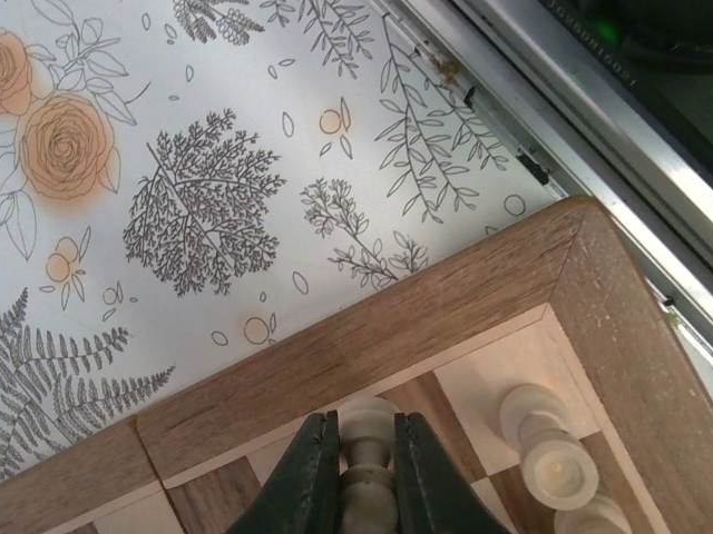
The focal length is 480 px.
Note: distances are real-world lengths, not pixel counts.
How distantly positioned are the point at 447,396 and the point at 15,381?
16.7 centimetres

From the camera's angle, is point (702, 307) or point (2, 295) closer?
point (702, 307)

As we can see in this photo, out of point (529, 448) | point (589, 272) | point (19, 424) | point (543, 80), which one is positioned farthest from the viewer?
point (19, 424)

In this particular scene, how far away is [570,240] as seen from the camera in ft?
0.38

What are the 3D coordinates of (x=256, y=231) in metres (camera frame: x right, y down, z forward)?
(-0.033, -0.012, 0.160)

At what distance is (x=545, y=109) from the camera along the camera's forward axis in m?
0.15

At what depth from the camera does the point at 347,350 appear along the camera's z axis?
129 millimetres

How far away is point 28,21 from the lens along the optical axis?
174mm

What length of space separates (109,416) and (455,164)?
0.15m

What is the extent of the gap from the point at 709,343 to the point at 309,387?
0.13m

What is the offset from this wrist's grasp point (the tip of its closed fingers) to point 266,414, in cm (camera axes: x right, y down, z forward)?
(-2.7, 0.7, 3.9)

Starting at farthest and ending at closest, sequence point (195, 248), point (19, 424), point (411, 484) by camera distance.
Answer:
point (19, 424)
point (195, 248)
point (411, 484)

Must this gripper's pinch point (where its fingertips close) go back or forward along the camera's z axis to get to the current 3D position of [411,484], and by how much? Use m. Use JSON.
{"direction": "back", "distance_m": 0.030}

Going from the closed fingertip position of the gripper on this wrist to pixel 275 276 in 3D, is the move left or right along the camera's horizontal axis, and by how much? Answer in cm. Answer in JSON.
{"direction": "left", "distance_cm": 2.8}

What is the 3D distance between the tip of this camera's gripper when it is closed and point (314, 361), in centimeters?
3.9

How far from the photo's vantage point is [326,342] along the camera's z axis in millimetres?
130

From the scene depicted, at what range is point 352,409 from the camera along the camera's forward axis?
9.9cm

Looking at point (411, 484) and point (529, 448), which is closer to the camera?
point (411, 484)

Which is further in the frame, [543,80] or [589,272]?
[543,80]

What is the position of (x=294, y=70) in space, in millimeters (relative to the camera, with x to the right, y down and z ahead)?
(-20, -63, 154)

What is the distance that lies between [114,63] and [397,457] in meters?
0.16

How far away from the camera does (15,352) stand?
7.23 inches

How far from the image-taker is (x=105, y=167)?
6.71 inches

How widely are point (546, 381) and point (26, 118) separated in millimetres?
197

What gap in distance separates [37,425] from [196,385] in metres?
0.09

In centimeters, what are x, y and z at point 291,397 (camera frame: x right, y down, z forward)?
(-1.8, 3.6, 13.3)

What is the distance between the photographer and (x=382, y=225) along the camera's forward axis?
0.494 ft
